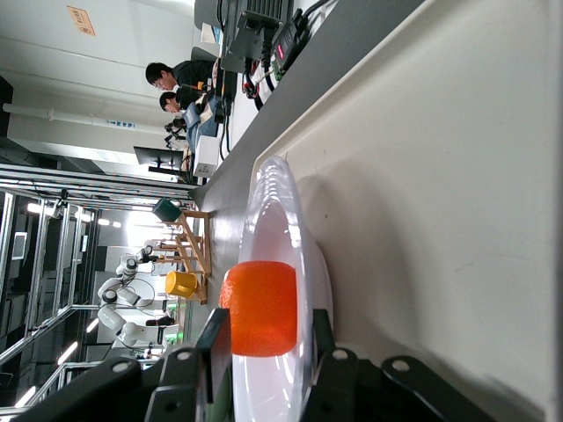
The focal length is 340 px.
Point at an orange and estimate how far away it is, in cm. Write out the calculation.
Pixel: (260, 309)
Opposite edges: (258, 260), (258, 357)
Apparent span = 357 − 260 = 97 px
True span ≈ 5.9 cm
Depth = focal length × true span / apparent span = 340 × 5.9 / 97 = 20.7 cm
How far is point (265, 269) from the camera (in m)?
0.217
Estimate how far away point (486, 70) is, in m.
0.121
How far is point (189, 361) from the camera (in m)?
0.114
